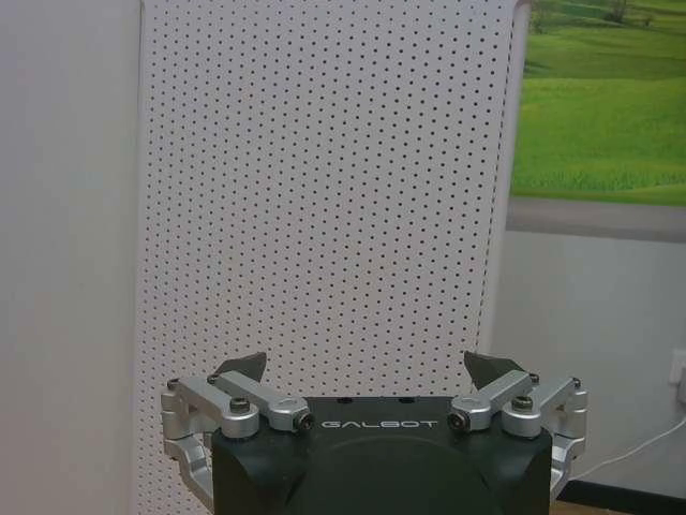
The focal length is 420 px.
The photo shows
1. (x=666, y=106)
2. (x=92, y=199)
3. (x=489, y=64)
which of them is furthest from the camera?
(x=666, y=106)

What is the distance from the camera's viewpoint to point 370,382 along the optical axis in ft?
1.97

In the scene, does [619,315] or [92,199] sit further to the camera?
[619,315]

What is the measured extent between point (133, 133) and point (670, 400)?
4.307ft

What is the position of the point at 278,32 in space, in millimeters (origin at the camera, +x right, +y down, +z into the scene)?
(-91, -319, 576)

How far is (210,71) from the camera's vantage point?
596 mm

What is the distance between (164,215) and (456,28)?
0.48 metres

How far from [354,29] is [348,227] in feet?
0.87

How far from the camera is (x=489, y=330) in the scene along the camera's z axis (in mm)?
582

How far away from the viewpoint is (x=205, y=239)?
61.9 cm

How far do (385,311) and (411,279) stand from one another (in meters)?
0.06

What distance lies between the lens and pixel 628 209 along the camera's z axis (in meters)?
1.01

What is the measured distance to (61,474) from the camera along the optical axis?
757 millimetres

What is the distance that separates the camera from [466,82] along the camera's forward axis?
0.54 meters

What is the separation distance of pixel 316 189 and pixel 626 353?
0.93m

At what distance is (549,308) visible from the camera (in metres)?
1.06

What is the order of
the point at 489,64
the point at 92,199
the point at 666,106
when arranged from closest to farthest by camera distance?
1. the point at 489,64
2. the point at 92,199
3. the point at 666,106

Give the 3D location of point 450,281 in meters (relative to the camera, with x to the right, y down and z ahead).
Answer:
(0.142, 0.022, 0.568)

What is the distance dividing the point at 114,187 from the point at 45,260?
0.19m

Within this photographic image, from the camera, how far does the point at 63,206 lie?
70.5 centimetres

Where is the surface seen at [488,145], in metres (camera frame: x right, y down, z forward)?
(0.186, -0.155, 0.544)

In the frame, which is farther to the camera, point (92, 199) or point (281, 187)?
point (92, 199)

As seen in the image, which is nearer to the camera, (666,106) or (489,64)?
(489,64)
